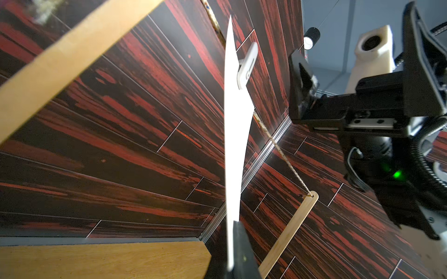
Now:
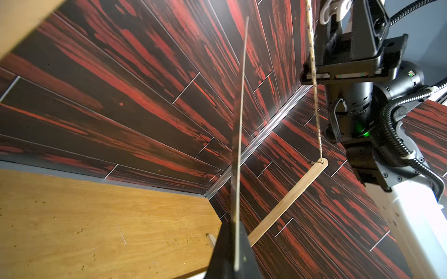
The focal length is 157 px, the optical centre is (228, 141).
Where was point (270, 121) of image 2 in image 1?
[261, 153]
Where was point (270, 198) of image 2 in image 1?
[268, 235]
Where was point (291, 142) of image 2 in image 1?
[283, 172]
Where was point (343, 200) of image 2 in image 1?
[344, 231]
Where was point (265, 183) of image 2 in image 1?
[262, 218]
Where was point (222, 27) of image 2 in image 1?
[200, 79]
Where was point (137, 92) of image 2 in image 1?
[119, 147]
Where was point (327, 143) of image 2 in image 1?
[320, 171]
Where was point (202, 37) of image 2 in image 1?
[182, 90]
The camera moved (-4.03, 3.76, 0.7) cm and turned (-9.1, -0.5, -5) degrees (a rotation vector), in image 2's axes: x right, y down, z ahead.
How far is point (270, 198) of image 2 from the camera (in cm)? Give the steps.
Match in image 1: (268, 235)
Lens distortion: small, but non-square pixels can throw off triangulation
Estimated depth ~ 71.2 cm
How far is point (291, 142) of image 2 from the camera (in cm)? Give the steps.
Match in image 1: (283, 172)
Lens distortion: small
With the camera's turn undone = (283, 172) rotated by (9.1, 0.5, 5) degrees = (282, 151)
Shift in x = 282 - 291 = -9 px, too small to triangulate
Estimated depth ~ 75.3 cm
